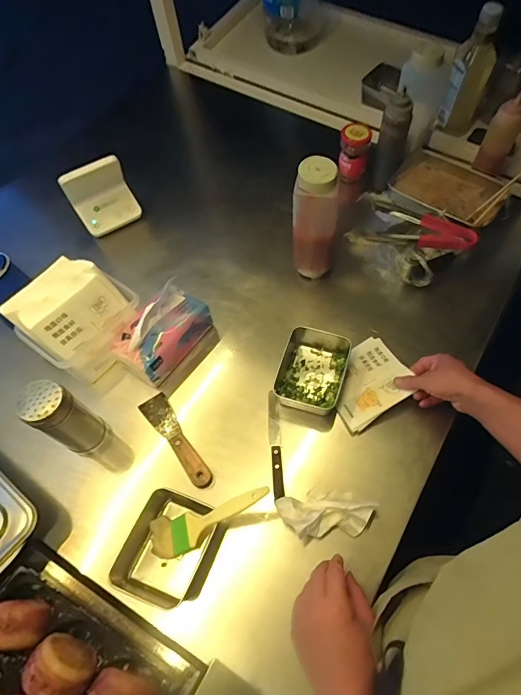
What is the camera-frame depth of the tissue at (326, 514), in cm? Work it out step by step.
Opposite edges: (279, 517), (377, 505)
Real span parallel to the image plane ≈ 14.8 cm
Span in pixels = √((377 − 279)² + (517 − 505)²) = 99 px
Focal length ≈ 400 px
Depth = focal length × real span / span in pixels = 400 × 14.8 / 99 = 59.8 cm
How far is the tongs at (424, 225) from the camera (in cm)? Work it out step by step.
Opposite edges: (360, 207), (473, 230)
Real span parallel to the image plane ≈ 22.2 cm
Span in pixels = √((473 − 360)² + (230 − 207)²) = 115 px
Depth = focal length × real span / span in pixels = 400 × 22.2 / 115 = 77.2 cm
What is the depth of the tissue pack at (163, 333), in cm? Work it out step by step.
Opposite edges: (195, 297), (131, 371)
Real span parallel to the image plane ≈ 16.8 cm
Span in pixels = √((195 − 131)² + (371 − 297)²) = 98 px
Depth = focal length × real span / span in pixels = 400 × 16.8 / 98 = 68.6 cm
